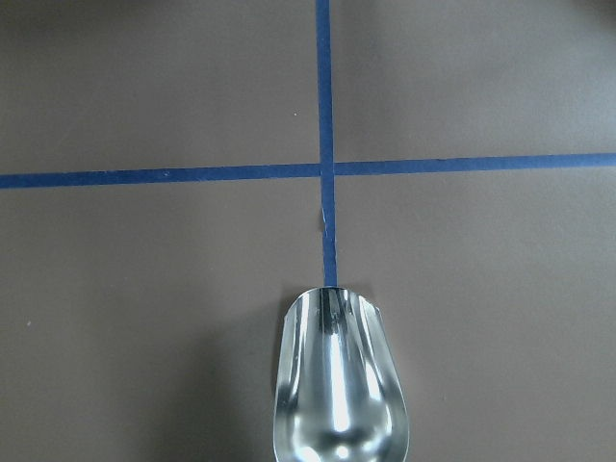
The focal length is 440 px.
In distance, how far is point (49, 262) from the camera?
0.326 m

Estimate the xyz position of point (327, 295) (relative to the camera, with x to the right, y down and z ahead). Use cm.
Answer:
(1.4, 4.9, 33.6)

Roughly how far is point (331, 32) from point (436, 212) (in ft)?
0.512

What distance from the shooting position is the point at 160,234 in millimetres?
330

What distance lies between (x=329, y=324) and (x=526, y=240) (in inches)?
6.66

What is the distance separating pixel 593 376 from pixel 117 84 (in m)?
0.437

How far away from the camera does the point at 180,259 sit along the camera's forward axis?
33.3cm

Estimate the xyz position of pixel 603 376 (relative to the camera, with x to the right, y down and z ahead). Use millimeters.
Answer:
(243, 122, 366)

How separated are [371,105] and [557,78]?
0.483 ft

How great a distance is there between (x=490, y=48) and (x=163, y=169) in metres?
0.262

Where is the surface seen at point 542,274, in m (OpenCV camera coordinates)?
(0.186, 0.036, 0.355)

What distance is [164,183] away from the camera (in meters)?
0.327

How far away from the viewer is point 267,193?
33.3 cm

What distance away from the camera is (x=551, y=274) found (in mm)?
355

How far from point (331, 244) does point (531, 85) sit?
0.645 feet

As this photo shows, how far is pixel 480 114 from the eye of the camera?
0.340m

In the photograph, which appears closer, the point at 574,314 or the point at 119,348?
the point at 119,348

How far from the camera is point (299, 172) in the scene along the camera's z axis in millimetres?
334

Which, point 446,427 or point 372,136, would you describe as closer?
point 372,136

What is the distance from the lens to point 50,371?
333mm
